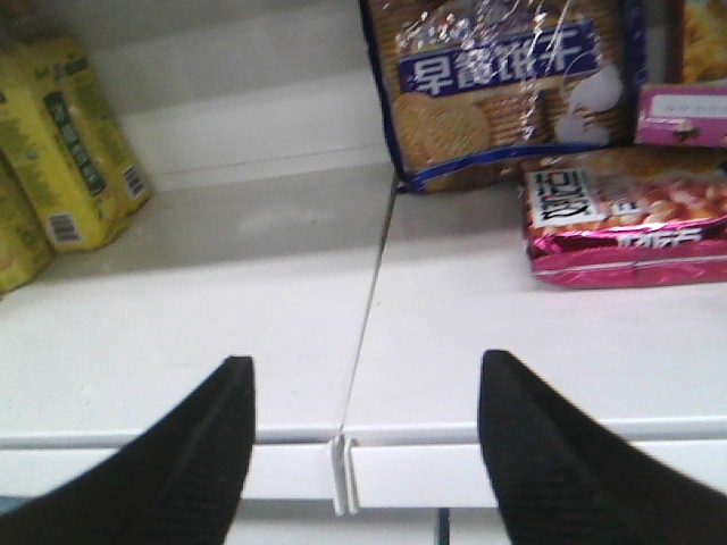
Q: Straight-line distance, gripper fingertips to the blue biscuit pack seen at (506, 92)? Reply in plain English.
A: The distance separating the blue biscuit pack seen at (506, 92) from the fingertips is 0.340 m.
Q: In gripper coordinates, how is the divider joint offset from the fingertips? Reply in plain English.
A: To touch the divider joint, the robot must shift its gripper 0.007 m to the left, 0.110 m down and 0.102 m forward.
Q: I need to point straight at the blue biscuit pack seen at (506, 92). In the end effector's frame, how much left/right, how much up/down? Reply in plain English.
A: In the tool frame, pointing the fingers straight at the blue biscuit pack seen at (506, 92) calls for a shift of 0.107 m to the right and 0.036 m up.
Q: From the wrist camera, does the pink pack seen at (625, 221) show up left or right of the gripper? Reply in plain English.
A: In the photo, the pink pack seen at (625, 221) is found to the right of the gripper.
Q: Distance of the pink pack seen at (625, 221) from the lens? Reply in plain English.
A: Seen from the camera, the pink pack seen at (625, 221) lies at a depth of 0.281 m.
